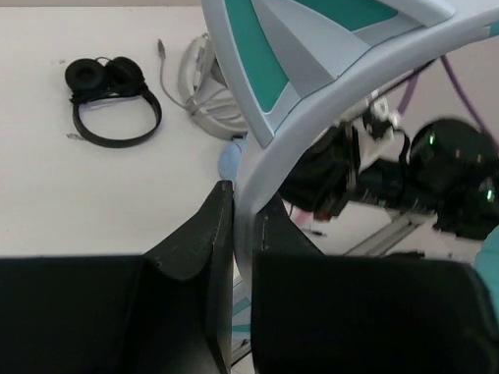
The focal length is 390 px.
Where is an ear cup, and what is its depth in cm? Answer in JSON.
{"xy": [85, 76], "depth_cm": 66.0}
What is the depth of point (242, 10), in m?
0.081
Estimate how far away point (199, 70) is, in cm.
73.4
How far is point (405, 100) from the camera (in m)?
0.884
